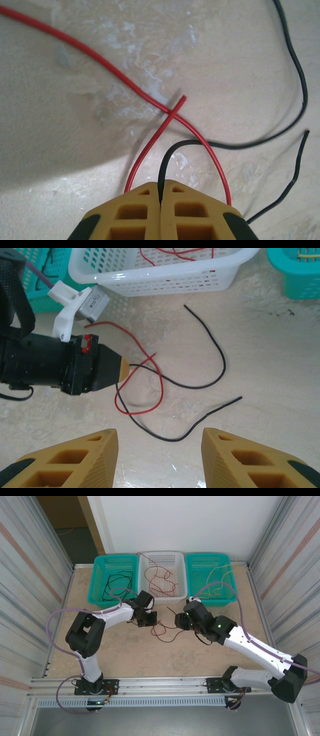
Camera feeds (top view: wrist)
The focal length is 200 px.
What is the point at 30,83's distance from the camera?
0.086m

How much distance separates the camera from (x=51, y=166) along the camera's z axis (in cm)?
9.8

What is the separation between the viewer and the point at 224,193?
0.157 metres

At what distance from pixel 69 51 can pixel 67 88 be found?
0.057 ft

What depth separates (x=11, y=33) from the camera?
0.260ft

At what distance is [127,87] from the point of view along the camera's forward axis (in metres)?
0.104

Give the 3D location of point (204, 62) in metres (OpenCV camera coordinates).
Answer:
(0.029, -0.035, 0.120)

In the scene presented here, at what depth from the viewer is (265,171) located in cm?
17.3

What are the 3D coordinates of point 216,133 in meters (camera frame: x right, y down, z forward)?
(0.041, 0.010, 0.138)

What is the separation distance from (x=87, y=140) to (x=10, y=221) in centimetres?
5.5

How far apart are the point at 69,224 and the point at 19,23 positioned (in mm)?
104

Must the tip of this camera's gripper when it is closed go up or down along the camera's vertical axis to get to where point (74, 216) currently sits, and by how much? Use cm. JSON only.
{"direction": "down", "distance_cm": 2.2}

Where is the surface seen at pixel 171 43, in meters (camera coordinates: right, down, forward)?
(0.007, -0.042, 0.108)

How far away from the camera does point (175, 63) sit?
112 mm

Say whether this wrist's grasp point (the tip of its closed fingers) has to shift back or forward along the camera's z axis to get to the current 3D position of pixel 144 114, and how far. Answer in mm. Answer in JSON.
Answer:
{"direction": "forward", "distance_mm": 18}

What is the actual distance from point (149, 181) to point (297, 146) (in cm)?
15.1

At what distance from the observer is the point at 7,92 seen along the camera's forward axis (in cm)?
8.3

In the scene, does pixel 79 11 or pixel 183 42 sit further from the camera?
pixel 183 42

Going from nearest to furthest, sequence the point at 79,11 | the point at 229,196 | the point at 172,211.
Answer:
the point at 172,211 < the point at 79,11 < the point at 229,196

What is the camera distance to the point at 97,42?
0.305 ft

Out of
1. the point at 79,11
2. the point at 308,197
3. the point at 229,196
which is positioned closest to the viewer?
the point at 79,11

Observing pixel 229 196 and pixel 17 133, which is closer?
pixel 17 133

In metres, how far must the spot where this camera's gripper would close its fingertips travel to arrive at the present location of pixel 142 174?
0.029

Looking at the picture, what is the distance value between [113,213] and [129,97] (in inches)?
2.36

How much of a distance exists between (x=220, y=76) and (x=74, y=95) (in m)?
0.089

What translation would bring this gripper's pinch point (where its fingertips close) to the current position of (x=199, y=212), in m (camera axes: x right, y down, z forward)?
(0.014, 0.000, -0.023)

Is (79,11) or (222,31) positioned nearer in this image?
(79,11)
